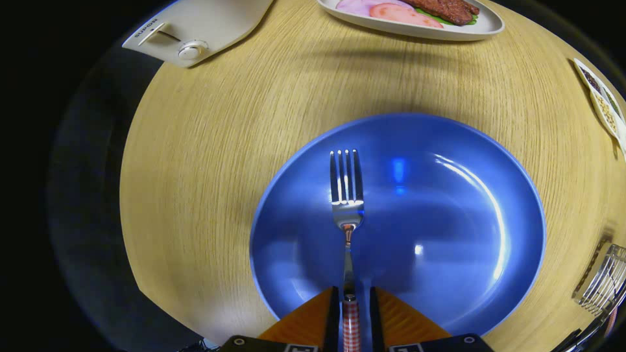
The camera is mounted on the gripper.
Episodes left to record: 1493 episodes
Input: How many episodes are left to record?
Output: There are 1493 episodes left to record.
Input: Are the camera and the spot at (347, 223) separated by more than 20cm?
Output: no
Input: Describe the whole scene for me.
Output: A gripper with orange and black fingers reaches over a light wood-grain table, with a metal fork above a large, shiny blue plate. Around the edges are a white appliance with a lever and a knob, an oval dish of food, a small white divided dish and a metal wire holder. The area beyond the table is dark.
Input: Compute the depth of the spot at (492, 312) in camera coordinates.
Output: 8.2cm
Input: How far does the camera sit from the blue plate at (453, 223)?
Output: 11.5cm
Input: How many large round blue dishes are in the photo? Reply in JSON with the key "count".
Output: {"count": 1}
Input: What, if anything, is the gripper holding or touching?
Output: The gripper seems to have the handle of a fork between its fingers.
